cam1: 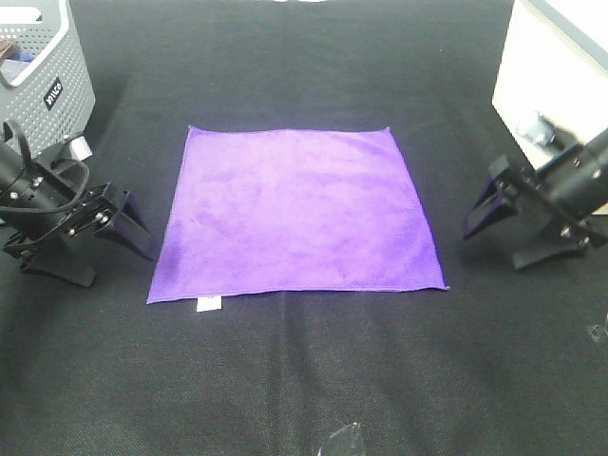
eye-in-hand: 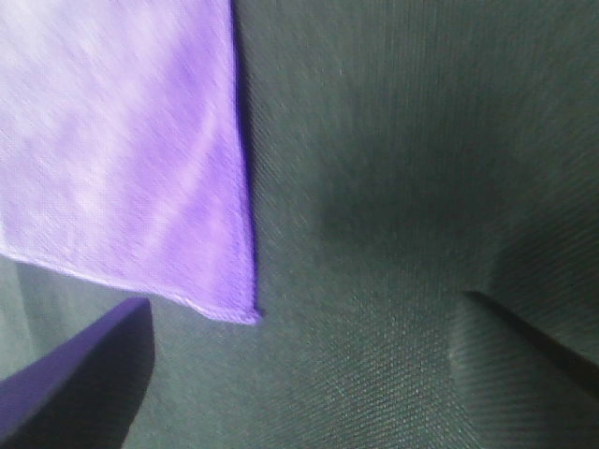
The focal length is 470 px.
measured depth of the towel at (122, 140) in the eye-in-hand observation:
20.6 centimeters
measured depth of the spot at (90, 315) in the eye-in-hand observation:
26.6 centimeters
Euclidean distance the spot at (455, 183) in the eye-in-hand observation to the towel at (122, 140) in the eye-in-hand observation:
14.4 centimeters
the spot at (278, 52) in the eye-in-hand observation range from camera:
15.1 centimeters
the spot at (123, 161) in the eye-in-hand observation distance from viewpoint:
21.0 centimeters
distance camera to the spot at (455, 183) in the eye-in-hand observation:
13.2 centimeters
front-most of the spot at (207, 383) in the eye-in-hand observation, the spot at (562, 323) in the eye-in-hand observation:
the spot at (562, 323) in the eye-in-hand observation
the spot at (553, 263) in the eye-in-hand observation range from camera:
12.4 centimeters
